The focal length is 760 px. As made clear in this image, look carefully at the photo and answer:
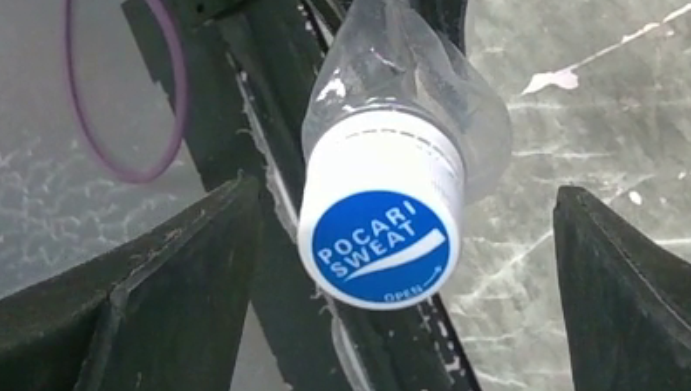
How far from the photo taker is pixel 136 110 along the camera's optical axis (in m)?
0.555

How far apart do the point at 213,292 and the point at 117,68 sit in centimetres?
46.9

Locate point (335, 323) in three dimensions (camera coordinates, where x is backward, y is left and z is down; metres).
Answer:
(-0.501, 0.005, 0.081)

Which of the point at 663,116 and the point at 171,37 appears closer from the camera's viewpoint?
the point at 663,116

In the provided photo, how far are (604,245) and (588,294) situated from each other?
12mm

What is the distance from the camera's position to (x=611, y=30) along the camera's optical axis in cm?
42.5

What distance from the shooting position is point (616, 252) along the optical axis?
0.334 ft

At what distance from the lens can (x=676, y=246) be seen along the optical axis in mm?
419

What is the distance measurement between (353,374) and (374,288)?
37.1cm

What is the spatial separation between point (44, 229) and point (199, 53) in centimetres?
18.4

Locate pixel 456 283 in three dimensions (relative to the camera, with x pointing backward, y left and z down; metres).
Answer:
(-0.472, -0.069, 0.054)

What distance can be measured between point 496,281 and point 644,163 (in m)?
0.114

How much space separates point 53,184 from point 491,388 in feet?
1.151

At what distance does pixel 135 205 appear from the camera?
22.03 inches

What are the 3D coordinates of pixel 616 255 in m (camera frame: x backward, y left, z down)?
(-0.101, -0.037, 0.008)

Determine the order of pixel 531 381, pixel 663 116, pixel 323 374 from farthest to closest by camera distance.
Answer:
pixel 323 374, pixel 531 381, pixel 663 116

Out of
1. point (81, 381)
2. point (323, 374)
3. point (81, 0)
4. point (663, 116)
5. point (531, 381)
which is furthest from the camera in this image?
point (81, 0)

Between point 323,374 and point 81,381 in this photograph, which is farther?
point 323,374

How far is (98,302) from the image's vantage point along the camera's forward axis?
0.299ft

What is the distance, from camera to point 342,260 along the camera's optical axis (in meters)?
0.138

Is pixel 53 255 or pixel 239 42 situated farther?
pixel 53 255

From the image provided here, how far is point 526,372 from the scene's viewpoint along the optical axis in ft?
1.503

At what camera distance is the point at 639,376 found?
0.087m
